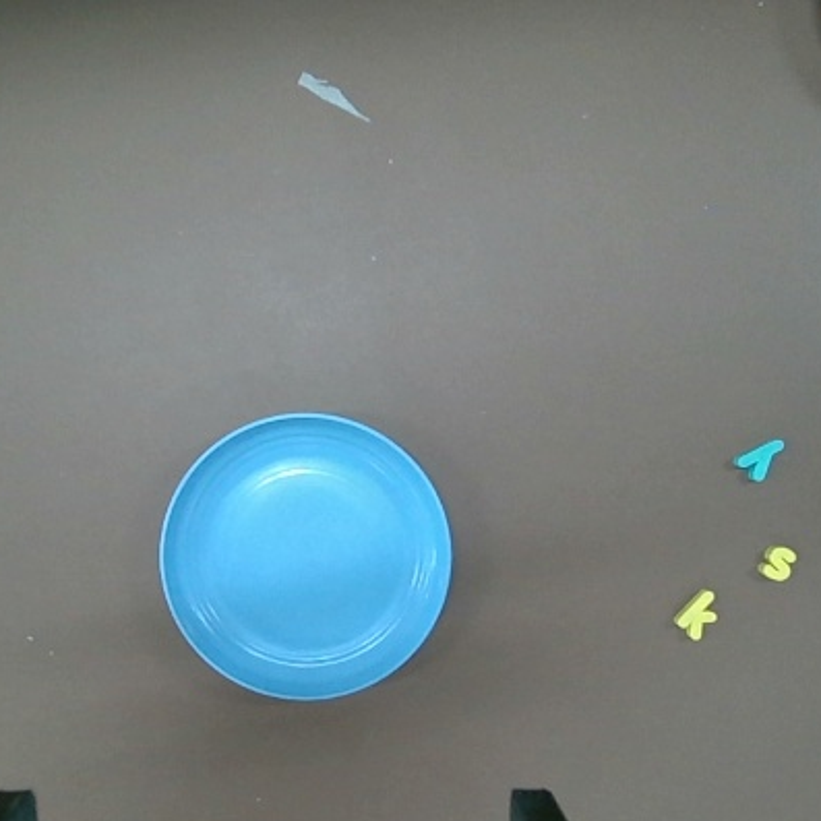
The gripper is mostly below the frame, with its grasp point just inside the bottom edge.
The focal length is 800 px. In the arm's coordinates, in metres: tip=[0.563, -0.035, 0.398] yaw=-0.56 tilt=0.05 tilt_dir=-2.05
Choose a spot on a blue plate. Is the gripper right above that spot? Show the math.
Blue plate: at (305, 542)
Going straight down, the gripper lands at: (310, 519)
Gap right in the image ~ -0.005 m
Gap up in the image ~ -0.017 m
Image right, in the arm's axes = (cos(yaw), sin(yaw)) = (cos(-0.56), sin(-0.56)) = (0.847, -0.531)
Image up, in the arm's axes = (-sin(yaw), cos(yaw)) = (0.531, 0.847)
Move = gap right * image right + gap up * image up = -0.005 * (0.847, -0.531) + (-0.017) * (0.531, 0.847) = (-0.013, -0.012) m
New position = tip + move = (0.563, -0.035) + (-0.013, -0.012) = (0.550, -0.047) m
Distance to move = sqrt((-0.013)**2 + (-0.012)**2) = 0.018 m
Lined up (within 0.02 m)? 0.018 < 0.02, so yes
